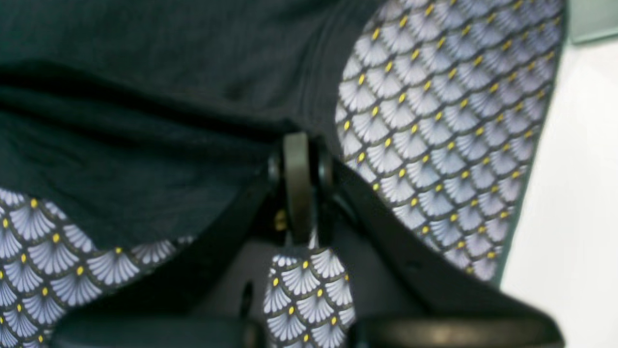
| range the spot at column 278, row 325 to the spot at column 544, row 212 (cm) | 27.6 |
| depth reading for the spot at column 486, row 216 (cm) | 24.4 |
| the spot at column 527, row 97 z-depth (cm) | 24.5 |
